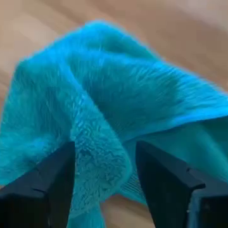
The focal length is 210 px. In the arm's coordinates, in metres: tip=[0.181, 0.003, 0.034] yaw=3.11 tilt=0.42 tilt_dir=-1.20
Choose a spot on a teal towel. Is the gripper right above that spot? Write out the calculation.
Teal towel: at (123, 108)
Spot straight below the gripper: (109, 147)
Offset right in the image ≈ 0.008 m
Offset up in the image ≈ 0.022 m
Image right, in the arm's axes = (cos(yaw), sin(yaw)) = (cos(3.11), sin(3.11)) = (-1.000, 0.032)
Image up, in the arm's axes = (-sin(yaw), cos(yaw)) = (-0.032, -1.000)
Move = offset right × image right + offset up × image up = 0.008 × (-1.000, 0.032) + 0.022 × (-0.032, -1.000) = (-0.009, -0.022) m
New position = tip + move = (0.181, 0.003) + (-0.009, -0.022) = (0.172, -0.019) m
Length of the move = √((-0.009)² + (-0.022)²) = 0.024 m
Lined up (within 0.02 m)? 0.024 ≥ 0.02, so no
